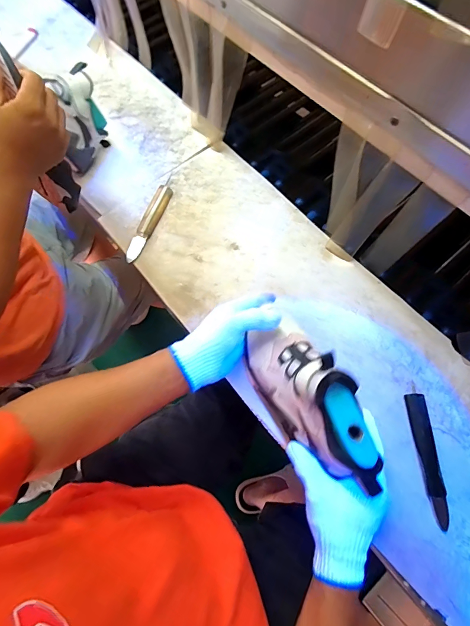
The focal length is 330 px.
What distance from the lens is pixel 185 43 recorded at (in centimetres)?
59.9

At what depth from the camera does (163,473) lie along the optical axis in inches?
22.24

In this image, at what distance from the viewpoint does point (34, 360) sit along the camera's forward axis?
2.245ft

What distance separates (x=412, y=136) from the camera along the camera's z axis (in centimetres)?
37.8

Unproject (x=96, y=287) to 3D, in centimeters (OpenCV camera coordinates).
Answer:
(-31.1, -5.7, 75.1)

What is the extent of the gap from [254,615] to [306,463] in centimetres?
20.2

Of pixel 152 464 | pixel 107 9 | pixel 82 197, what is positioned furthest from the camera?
pixel 107 9

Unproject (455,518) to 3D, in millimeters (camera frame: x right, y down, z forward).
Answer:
(289, 269, 439)

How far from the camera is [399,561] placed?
0.423m

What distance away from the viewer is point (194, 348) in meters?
0.432

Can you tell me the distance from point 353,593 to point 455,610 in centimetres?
15.1

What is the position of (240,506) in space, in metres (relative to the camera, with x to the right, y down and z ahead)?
(0.018, 0.608, 1.052)

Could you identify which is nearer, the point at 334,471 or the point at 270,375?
the point at 334,471

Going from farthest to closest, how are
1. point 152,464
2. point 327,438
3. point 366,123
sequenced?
point 152,464, point 366,123, point 327,438

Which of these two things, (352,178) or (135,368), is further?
(352,178)

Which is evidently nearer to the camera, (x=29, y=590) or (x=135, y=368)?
(x=29, y=590)

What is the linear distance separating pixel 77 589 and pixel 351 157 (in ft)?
1.803

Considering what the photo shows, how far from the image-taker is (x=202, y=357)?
426 mm

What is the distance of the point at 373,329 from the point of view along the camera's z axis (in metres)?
0.531

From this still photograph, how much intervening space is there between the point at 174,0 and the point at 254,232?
1.305 ft

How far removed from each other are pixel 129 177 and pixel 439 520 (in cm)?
75.3

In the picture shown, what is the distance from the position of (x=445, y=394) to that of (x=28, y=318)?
2.404 ft

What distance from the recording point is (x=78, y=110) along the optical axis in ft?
1.906
